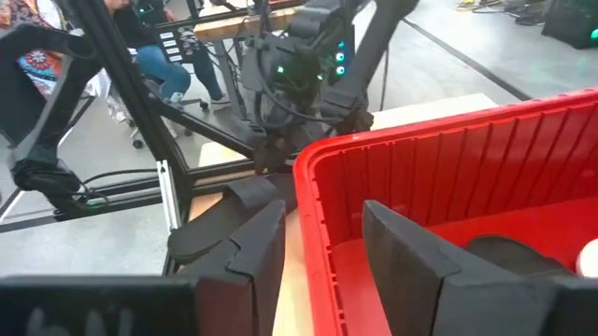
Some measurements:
**which way to nudge the arm for the bin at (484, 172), left or right**
Compared with the jaws, the bin is off to the right.

**right shift needed to reach the black slide at (252, 191)? (yes/no)**
no

**Give me the range from the camera to the bin. [cm]**
The range from the camera to the bin is 42.9 cm.

**Question for the scene: gripper goes 20 cm ahead in its facing direction — is the black slide at (252, 191) still beyond it? (yes/no)**
yes

